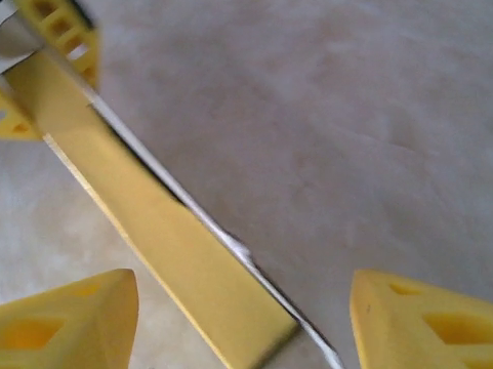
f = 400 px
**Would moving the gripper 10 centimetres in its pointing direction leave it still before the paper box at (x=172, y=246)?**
no

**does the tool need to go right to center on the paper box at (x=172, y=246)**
no

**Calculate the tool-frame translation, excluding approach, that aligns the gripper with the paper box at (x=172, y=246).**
2.9 centimetres left, 3.9 centimetres down

